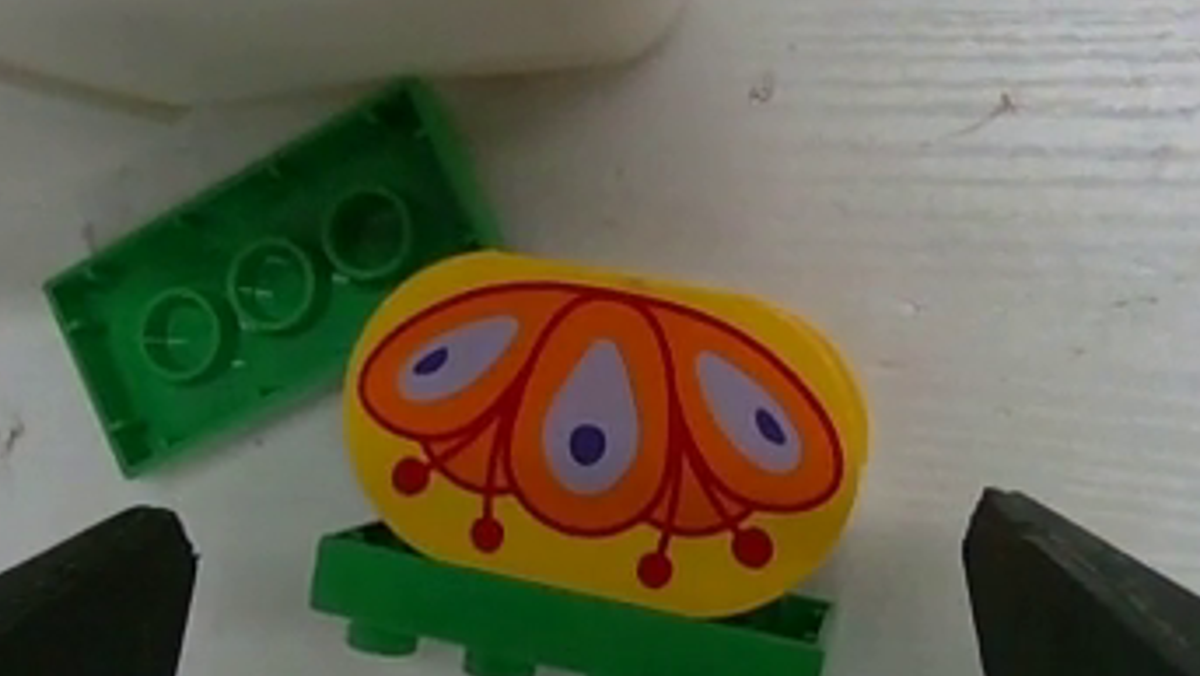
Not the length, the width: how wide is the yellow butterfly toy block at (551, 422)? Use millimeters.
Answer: 37 mm
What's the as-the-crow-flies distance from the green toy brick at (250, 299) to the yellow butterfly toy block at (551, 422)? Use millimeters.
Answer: 59 mm
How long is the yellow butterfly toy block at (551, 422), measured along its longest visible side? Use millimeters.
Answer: 63 mm
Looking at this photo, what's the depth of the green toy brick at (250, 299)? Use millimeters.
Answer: 199 mm
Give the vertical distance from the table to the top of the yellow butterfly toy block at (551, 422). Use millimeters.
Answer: 32 mm
